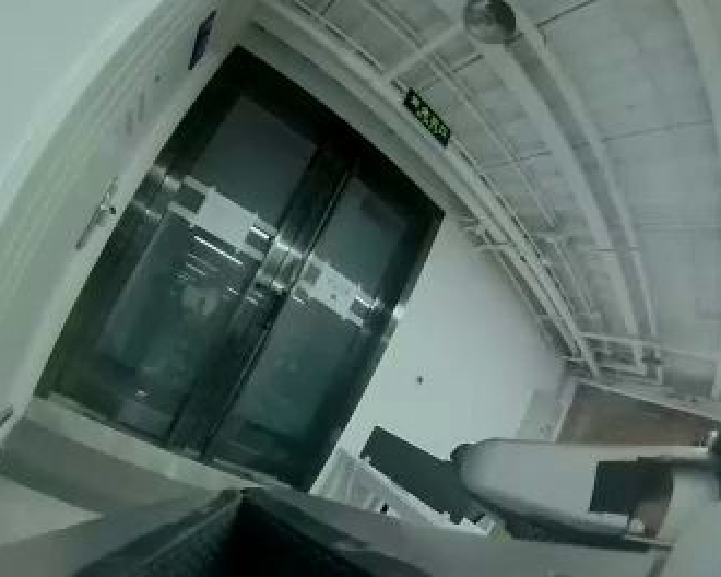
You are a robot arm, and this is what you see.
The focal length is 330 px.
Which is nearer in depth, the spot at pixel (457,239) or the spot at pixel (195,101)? spot at pixel (195,101)
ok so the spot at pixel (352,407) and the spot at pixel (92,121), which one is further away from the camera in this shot spot at pixel (352,407)
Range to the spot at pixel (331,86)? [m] 2.20
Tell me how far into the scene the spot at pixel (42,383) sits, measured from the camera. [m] 1.12
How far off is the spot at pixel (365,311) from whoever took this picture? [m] 2.49
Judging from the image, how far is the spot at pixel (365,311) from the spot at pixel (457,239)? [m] 1.08
